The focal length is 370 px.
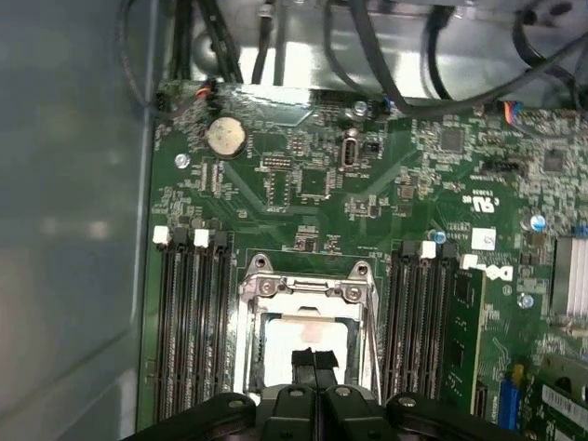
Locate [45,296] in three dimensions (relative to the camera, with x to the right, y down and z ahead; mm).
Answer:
(-85, 26, 124)

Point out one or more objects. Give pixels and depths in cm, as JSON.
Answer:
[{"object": "cpu", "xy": [301, 335], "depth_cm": 19.7}, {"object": "metal-framed socket", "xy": [307, 288], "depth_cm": 20.0}]

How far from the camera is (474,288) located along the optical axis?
0.18 meters

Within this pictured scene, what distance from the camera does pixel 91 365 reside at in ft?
0.52

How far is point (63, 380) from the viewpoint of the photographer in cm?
13.7

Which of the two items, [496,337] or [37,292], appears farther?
[496,337]

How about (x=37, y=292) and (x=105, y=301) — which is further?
(x=105, y=301)

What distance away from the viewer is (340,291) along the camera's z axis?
7.87 inches

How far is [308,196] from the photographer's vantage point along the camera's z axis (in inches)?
8.05

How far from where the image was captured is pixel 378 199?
205 millimetres

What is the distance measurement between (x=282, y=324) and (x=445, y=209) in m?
0.11

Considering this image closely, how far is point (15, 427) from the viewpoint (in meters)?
0.11

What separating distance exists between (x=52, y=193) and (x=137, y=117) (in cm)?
7.7

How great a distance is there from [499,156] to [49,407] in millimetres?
240

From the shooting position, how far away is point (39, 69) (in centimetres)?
11.5

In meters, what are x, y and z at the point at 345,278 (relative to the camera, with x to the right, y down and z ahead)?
(0.028, 0.032, 0.203)

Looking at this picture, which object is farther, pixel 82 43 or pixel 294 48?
pixel 294 48

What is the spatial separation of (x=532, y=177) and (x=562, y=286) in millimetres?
62
